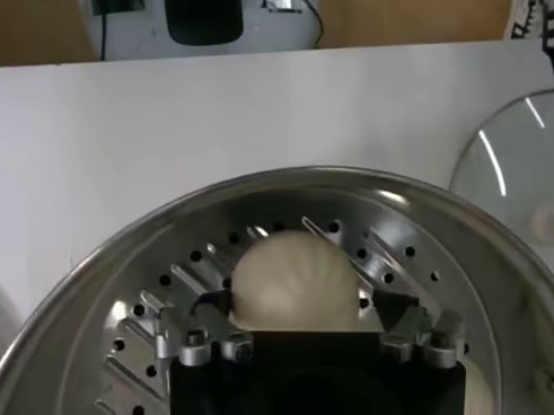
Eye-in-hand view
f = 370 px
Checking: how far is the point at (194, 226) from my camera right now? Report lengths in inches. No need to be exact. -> 9 in or so.
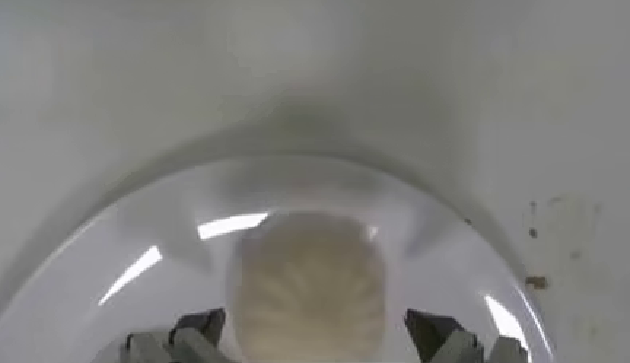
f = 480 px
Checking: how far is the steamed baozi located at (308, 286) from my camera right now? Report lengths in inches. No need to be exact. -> 10 in or so.
